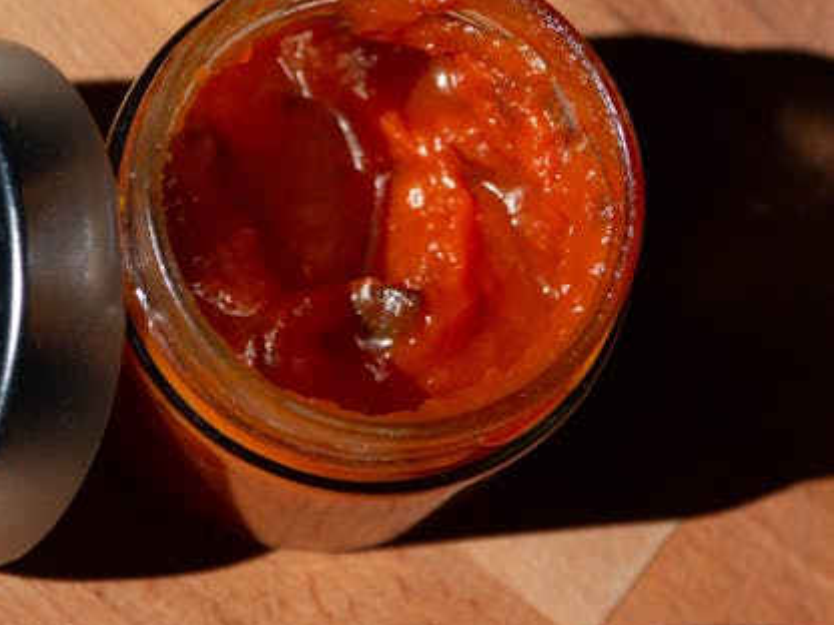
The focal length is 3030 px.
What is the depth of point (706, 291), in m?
0.448
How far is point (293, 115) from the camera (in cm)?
39.5
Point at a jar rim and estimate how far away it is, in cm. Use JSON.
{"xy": [299, 409], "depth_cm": 37.1}
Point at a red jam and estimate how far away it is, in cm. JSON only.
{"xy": [387, 203], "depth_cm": 39.5}
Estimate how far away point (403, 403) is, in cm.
38.4
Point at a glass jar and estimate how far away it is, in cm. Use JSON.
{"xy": [393, 313], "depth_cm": 38.3}
